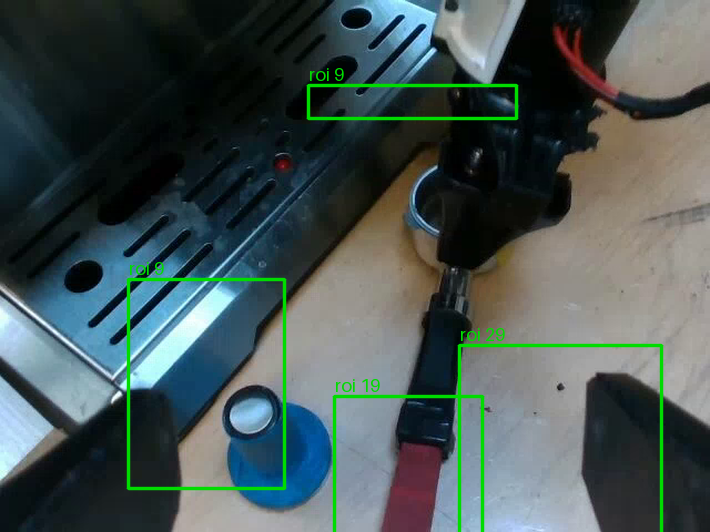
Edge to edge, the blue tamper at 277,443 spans 4.9 centimeters.
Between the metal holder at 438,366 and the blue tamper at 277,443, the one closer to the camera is the blue tamper.
